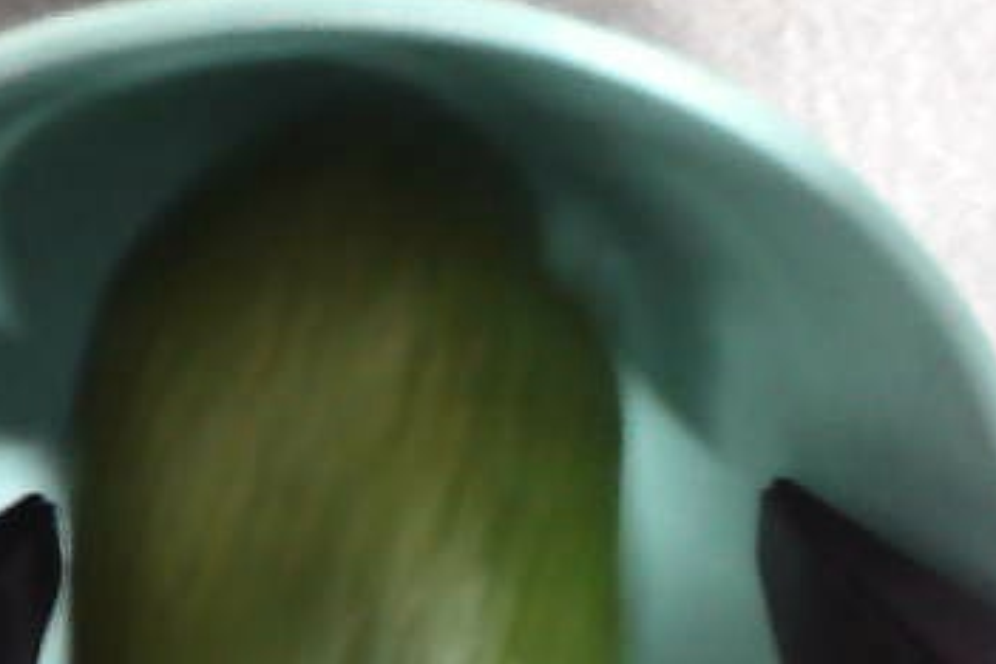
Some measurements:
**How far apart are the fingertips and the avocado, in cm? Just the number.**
2.8

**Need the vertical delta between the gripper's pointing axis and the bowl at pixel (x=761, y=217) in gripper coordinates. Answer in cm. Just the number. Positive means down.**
-2.7

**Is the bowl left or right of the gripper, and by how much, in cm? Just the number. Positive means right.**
3.3

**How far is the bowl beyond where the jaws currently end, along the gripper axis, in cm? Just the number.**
1.2

